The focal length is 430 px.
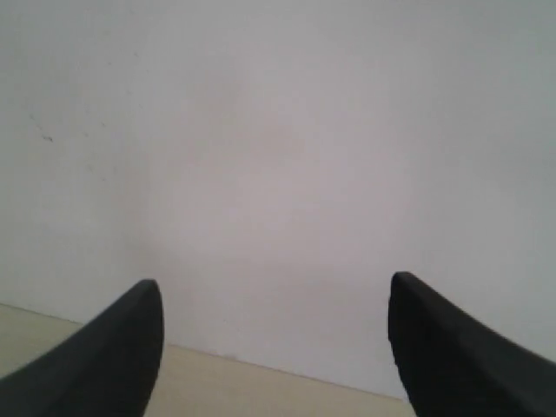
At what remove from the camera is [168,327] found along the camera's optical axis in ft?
2.115

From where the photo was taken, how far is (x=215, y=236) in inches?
22.55

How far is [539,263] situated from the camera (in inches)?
19.58

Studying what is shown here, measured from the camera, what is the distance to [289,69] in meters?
0.483

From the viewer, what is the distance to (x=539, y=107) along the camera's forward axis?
0.447 meters

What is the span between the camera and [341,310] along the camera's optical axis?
566mm

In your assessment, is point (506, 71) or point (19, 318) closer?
point (506, 71)

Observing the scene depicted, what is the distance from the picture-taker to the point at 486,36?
0.437 metres

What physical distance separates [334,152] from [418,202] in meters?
0.113

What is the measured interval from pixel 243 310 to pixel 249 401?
11.6cm

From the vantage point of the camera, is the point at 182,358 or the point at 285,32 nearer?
the point at 285,32

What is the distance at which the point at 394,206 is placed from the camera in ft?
1.661

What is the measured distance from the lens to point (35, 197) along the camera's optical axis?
620 mm

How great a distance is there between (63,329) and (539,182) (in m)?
0.672

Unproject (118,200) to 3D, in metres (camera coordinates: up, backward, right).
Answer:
(-0.012, -0.590, -0.217)

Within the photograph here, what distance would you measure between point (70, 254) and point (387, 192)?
1.525 feet

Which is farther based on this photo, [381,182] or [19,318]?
[19,318]

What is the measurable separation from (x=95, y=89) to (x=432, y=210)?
0.441 meters

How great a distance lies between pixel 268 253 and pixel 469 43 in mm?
334

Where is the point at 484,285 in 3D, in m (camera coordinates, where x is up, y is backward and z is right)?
(-0.113, -0.516, 0.248)

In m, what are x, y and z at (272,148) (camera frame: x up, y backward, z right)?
(0.051, -0.516, -0.005)
